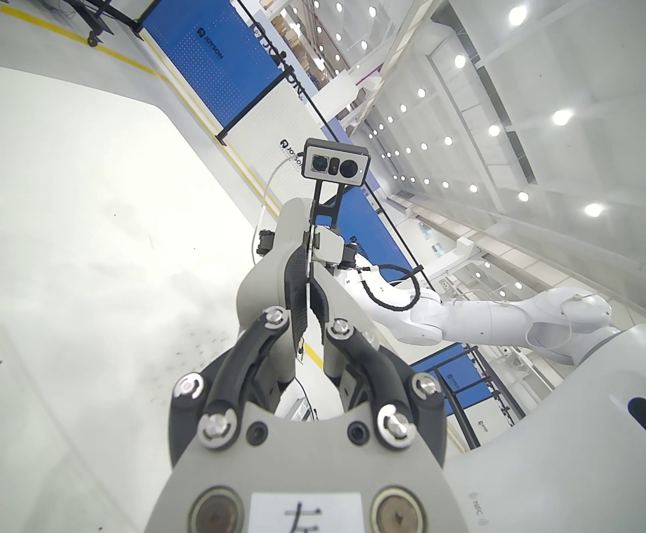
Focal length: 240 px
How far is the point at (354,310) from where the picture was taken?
~101 mm.
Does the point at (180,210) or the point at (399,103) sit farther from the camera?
The point at (399,103).
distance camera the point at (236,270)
~495 mm.
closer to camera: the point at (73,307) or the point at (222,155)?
The point at (73,307).
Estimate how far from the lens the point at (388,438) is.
~57 mm.
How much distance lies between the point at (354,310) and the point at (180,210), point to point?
~446 mm.
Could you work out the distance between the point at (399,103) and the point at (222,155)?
~5551 mm.
